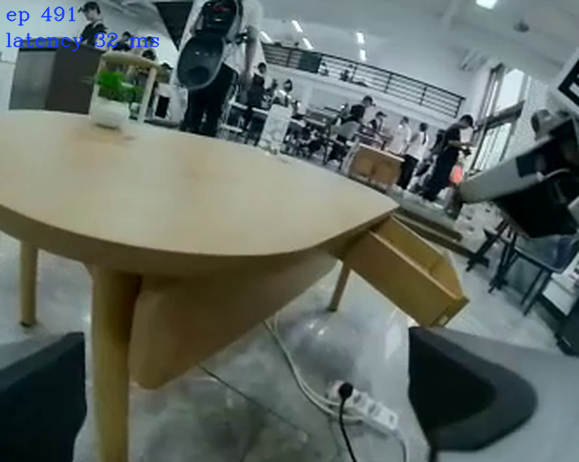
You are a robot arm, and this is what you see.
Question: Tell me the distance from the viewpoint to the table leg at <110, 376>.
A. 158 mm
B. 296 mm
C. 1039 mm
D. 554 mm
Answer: A

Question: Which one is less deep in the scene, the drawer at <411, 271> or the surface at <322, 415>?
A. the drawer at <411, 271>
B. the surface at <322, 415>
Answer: A

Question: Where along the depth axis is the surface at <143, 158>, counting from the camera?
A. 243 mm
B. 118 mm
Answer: A

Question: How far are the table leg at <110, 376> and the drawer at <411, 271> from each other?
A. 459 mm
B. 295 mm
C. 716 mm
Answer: A

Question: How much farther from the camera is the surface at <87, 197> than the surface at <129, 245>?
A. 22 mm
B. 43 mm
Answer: A

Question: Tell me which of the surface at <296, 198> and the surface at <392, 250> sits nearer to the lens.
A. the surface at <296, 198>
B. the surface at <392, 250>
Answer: A

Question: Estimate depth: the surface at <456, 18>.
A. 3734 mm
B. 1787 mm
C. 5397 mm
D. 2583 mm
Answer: D

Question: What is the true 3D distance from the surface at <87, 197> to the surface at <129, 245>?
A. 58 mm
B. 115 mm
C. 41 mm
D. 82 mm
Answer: A

